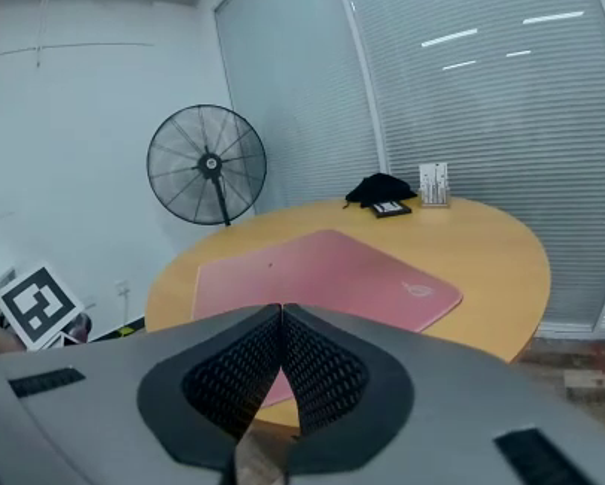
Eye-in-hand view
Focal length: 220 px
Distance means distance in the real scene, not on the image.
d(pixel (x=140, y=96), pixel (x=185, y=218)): 94 centimetres.
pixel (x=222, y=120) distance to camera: 120 centimetres.
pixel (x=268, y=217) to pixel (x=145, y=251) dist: 100 centimetres.
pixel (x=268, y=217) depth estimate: 97 centimetres.
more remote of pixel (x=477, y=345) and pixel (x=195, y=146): Pixel (x=195, y=146).
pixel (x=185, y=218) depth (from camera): 128 centimetres.
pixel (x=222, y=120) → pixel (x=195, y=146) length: 24 centimetres.
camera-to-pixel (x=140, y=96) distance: 112 centimetres.
